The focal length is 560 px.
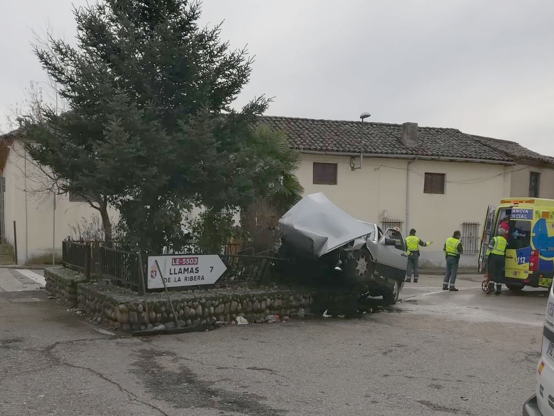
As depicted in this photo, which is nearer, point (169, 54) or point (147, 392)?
point (147, 392)

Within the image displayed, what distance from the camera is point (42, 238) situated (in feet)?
71.7

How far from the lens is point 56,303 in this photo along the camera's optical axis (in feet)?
38.2

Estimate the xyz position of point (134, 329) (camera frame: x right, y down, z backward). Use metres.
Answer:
(-2.18, 1.86, -8.61)

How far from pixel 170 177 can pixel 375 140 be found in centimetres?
1705

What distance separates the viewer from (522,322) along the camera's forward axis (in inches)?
417

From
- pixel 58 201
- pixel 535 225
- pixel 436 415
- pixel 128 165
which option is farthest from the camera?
pixel 58 201

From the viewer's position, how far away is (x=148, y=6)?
10.9 meters

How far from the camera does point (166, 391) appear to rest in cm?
568

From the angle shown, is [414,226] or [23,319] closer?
[23,319]

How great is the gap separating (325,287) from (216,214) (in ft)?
8.43

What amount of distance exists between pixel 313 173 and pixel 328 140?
1.75 metres

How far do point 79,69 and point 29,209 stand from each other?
13029mm

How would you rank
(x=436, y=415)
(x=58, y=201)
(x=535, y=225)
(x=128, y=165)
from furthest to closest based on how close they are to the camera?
(x=58, y=201), (x=535, y=225), (x=128, y=165), (x=436, y=415)

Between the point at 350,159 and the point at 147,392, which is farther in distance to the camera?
the point at 350,159

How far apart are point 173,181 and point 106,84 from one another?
207cm

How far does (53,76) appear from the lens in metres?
10.9

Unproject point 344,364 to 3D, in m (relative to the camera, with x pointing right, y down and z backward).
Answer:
(0.85, 1.94, -6.97)

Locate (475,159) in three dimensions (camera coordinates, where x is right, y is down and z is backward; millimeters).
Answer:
(9207, -2257, -25958)

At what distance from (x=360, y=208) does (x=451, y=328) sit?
15116 millimetres

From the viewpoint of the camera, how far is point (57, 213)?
21.9 metres

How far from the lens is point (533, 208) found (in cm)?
1438

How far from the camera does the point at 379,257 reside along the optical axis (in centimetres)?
1130
